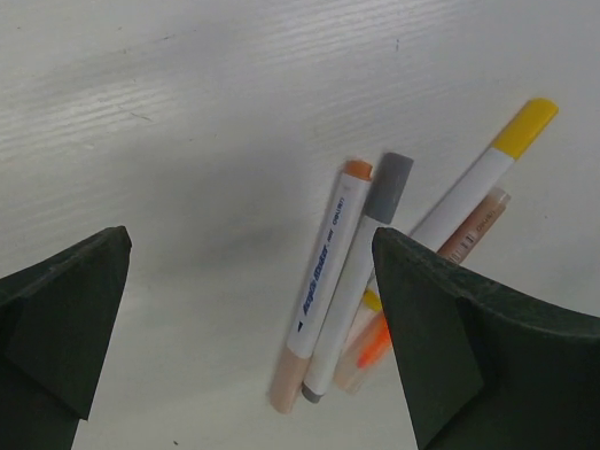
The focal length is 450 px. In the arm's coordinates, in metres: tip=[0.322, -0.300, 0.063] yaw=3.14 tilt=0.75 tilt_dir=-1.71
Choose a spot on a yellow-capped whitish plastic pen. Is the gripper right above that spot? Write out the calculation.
Yellow-capped whitish plastic pen: pixel (477, 180)
Going straight down, the gripper lands at: (241, 208)
Gap right in the image ≈ 0.106 m
Gap up in the image ≈ 0.010 m
Image right, in the arm's axes = (cos(yaw), sin(yaw)) = (cos(3.14), sin(3.14)) = (-1.000, 0.002)
Image up, in the arm's axes = (-sin(yaw), cos(yaw)) = (-0.002, -1.000)
Move = gap right × image right + gap up × image up = 0.106 × (-1.000, 0.002) + 0.010 × (-0.002, -1.000) = (-0.106, -0.010) m
Goal = tip + move = (0.322, -0.300) + (-0.106, -0.010) = (0.216, -0.310) m
Length of the move = √((-0.106)² + (-0.010)²) = 0.106 m
Lined up (within 0.02 m)? 0.106 ≥ 0.02, so no
